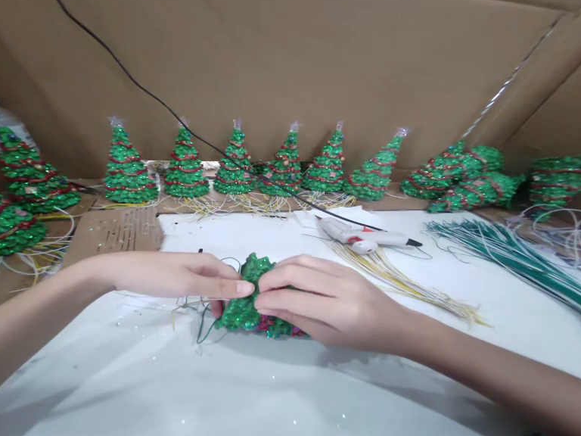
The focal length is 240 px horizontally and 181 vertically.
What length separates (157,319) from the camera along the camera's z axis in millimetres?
236

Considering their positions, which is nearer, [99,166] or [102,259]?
[102,259]

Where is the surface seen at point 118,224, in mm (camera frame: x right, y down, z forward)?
(-281, 13, 345)

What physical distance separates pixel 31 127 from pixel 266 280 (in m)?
0.59

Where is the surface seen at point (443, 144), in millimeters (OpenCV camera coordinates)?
(383, -252, 720)

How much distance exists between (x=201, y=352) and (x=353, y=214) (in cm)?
40.7

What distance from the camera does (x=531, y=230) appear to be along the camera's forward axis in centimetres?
56.7

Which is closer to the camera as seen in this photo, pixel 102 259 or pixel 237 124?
pixel 102 259

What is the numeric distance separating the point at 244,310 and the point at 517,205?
78.8 centimetres

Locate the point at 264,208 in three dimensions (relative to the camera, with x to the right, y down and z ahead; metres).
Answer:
(-0.054, -0.026, 0.479)

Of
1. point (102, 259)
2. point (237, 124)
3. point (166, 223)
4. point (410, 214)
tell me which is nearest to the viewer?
point (102, 259)

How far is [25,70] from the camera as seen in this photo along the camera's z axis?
32.9 centimetres

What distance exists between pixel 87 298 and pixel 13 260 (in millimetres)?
239

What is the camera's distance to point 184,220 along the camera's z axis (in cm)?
40.9

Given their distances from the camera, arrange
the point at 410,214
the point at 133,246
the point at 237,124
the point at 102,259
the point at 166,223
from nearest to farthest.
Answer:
the point at 102,259 → the point at 133,246 → the point at 166,223 → the point at 237,124 → the point at 410,214

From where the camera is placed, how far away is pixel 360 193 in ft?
1.91

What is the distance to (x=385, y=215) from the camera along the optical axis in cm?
55.0

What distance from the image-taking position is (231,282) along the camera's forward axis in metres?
0.18

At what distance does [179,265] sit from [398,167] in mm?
691

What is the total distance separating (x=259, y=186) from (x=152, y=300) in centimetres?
39.8

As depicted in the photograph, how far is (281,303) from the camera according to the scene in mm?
163

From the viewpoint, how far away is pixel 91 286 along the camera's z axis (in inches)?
5.38
